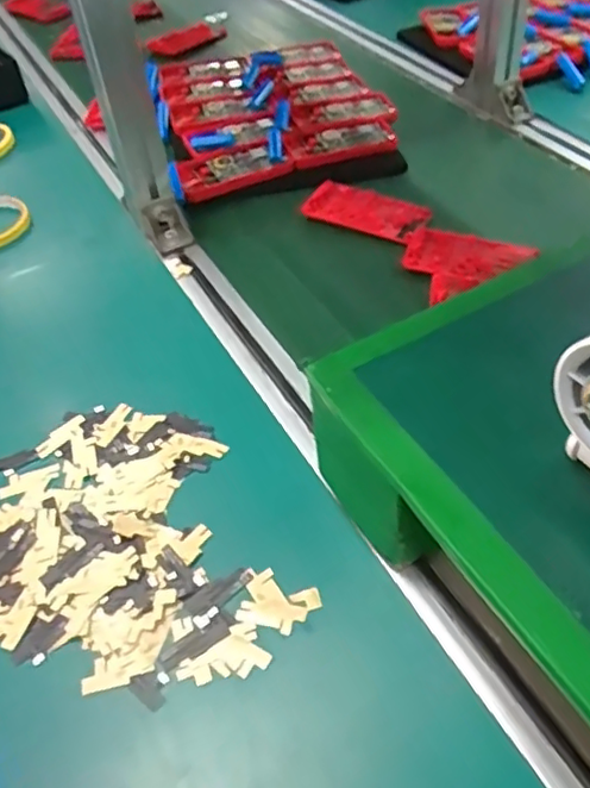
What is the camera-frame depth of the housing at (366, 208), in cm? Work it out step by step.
Edges: (311, 193), (426, 225)
Actual size across the view ≈ 11.9 cm
Size in the image = √((426 - 311)² + (225 - 193)²) = 119 px
Focal length ≈ 690 px
Depth = focal length × actual size / size in the image = 690 × 11.9 / 119 = 69.0 cm
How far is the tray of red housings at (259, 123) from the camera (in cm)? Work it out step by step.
Edges: (162, 135), (390, 100)
Actual size across the view ≈ 27.8 cm
Size in the image = √((390 - 162)² + (135 - 100)²) = 231 px
Depth = focal length × actual size / size in the image = 690 × 27.8 / 231 = 83.0 cm
